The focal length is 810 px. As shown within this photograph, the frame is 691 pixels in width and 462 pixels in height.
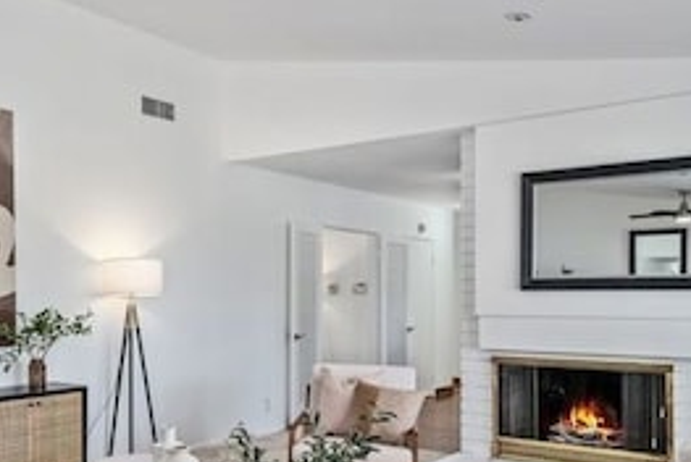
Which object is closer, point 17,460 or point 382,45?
point 17,460

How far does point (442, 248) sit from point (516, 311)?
184 inches

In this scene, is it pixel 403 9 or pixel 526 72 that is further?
pixel 526 72

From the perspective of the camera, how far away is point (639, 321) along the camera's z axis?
4.99 m

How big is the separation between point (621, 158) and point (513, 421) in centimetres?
180

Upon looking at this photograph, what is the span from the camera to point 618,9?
159 inches

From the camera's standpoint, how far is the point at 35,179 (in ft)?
16.5

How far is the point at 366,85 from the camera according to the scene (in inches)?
233

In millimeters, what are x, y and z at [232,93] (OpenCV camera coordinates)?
(-927, -1099, 6488)

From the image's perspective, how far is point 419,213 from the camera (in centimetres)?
946

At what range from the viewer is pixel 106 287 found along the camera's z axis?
5205 millimetres

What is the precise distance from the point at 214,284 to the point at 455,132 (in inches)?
87.1

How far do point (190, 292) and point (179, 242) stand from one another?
1.30 feet

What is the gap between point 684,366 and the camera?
4.87 m

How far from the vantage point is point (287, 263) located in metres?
7.17

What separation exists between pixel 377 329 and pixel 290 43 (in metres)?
3.82

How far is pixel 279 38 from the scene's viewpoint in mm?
5366

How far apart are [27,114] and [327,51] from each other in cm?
202

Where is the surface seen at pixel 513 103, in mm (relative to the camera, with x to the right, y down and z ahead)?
(1059, -814, 5395)

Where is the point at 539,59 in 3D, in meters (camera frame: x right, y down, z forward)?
(1.19, -1.07, 5.24)

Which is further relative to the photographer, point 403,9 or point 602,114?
point 602,114
